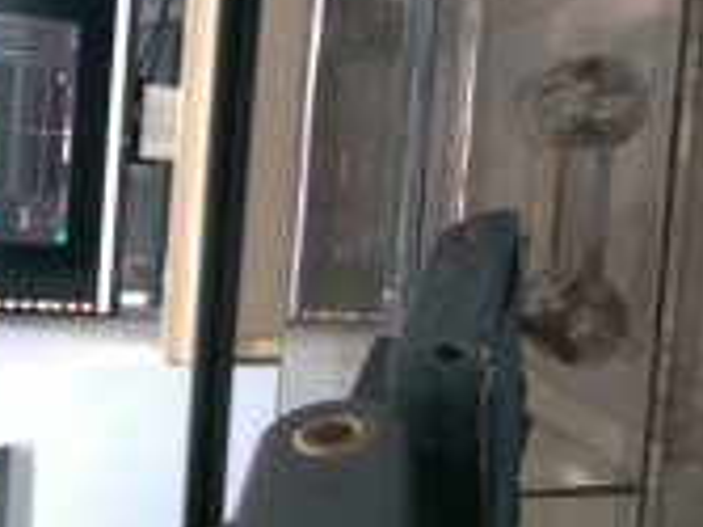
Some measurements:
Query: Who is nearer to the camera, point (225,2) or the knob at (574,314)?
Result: The knob at (574,314)
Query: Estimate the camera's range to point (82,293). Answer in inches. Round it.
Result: ~67 inches
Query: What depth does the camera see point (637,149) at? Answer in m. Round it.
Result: ~0.11 metres
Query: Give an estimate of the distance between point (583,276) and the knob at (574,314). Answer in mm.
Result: ~5 millimetres
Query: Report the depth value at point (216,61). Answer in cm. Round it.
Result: ~98 centimetres
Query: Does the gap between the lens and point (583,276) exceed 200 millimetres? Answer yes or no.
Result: No
